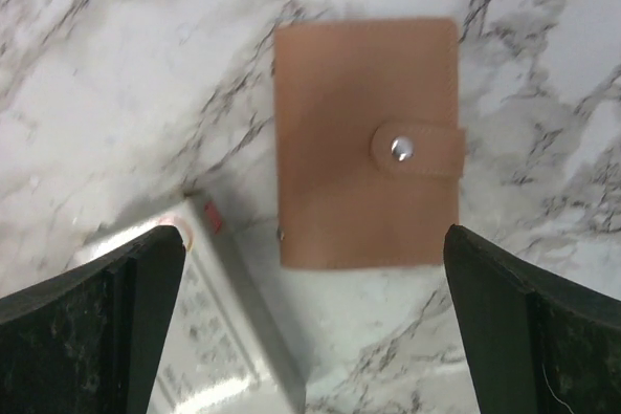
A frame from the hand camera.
**The white box @ (227, 379): nearer than 20 centimeters to the end effector's fingertips?**
Yes.

